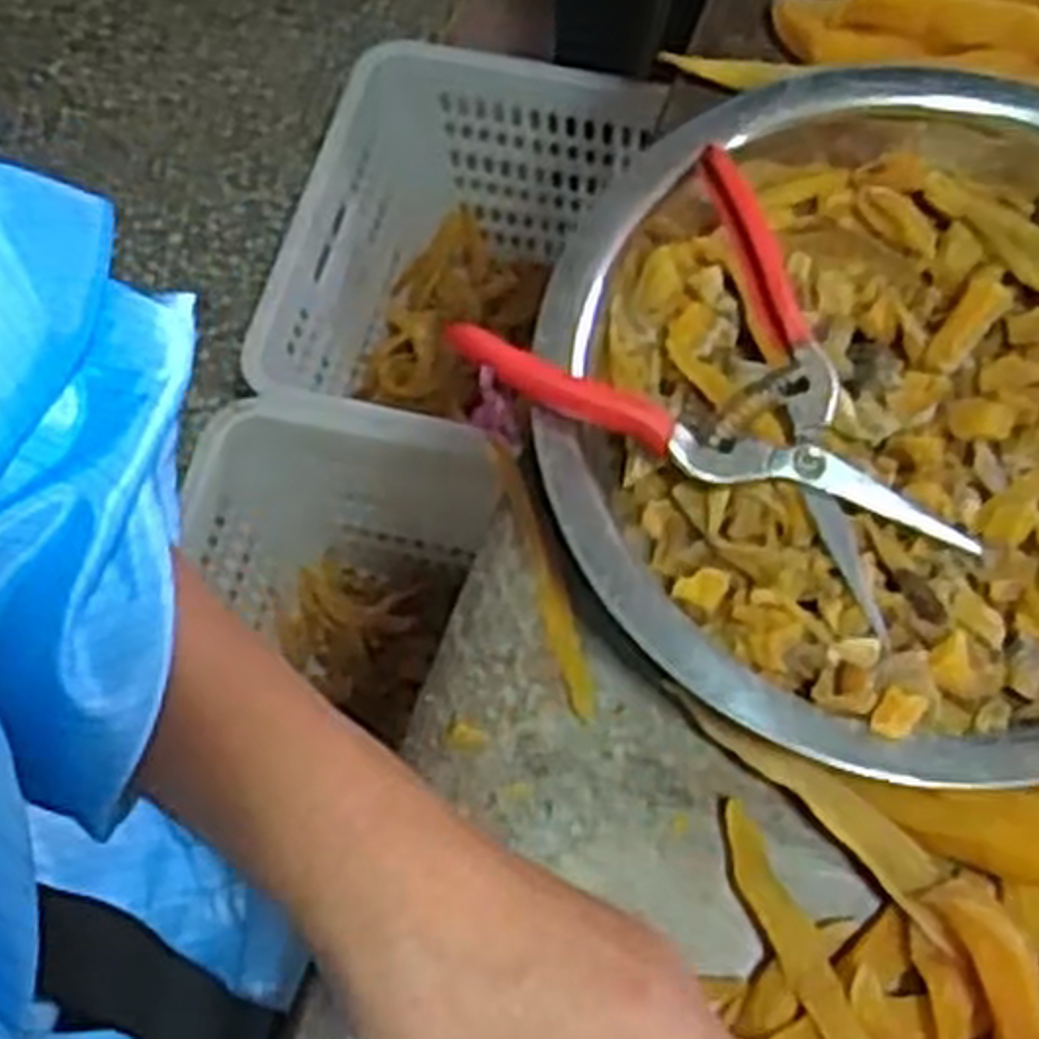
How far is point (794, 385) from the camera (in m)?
0.47
